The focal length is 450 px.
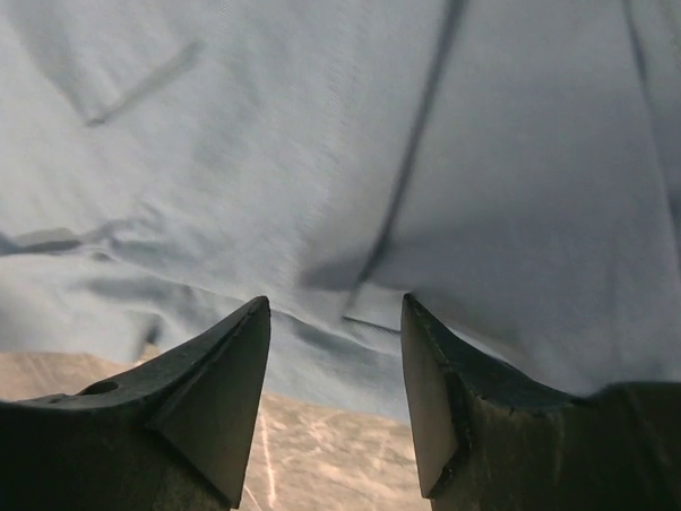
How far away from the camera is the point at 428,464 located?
9.3cm

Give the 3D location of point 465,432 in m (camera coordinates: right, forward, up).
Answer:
(0.018, 0.065, -0.026)

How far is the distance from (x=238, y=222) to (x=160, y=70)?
0.062 m

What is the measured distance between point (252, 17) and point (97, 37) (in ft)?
0.243

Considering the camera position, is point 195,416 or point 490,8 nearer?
point 195,416

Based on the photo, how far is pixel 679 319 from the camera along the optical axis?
0.117 m

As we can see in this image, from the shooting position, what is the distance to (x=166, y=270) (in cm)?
22.4

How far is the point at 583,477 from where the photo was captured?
0.124 feet

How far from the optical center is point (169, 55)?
0.153m

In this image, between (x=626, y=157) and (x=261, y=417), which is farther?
(x=261, y=417)

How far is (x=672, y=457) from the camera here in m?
0.030

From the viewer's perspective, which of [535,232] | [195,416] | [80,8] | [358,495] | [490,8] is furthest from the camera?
[358,495]

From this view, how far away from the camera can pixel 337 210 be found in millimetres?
154

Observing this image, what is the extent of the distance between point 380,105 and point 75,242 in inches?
8.37

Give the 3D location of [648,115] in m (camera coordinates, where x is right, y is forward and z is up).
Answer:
(0.069, 0.097, 0.031)

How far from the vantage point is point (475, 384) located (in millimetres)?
76

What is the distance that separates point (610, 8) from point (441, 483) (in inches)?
4.01

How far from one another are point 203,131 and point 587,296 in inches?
5.52

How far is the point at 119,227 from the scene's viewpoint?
0.224 metres

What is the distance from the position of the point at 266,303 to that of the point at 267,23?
0.085 meters

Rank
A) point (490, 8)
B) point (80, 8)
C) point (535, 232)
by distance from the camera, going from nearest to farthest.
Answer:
point (490, 8)
point (535, 232)
point (80, 8)

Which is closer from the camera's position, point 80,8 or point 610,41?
point 610,41

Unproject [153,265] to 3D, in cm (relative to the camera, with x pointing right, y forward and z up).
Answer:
(-9.5, 22.7, -0.5)
